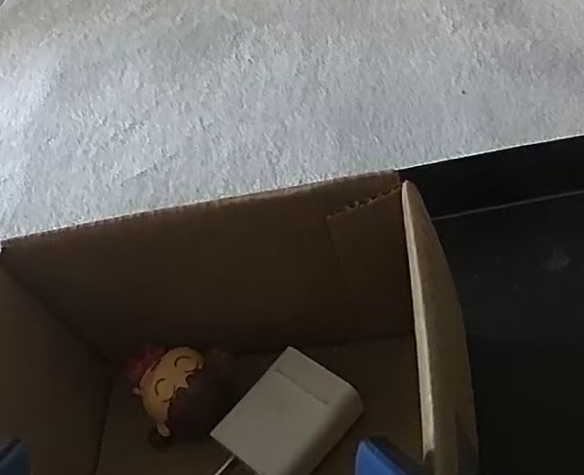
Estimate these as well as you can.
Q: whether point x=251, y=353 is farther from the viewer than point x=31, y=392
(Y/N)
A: Y
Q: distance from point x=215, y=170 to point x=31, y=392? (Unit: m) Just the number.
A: 0.191
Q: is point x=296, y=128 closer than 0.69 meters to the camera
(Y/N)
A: Y
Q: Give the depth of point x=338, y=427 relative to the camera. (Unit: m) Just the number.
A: 0.242
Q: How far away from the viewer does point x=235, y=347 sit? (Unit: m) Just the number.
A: 0.278
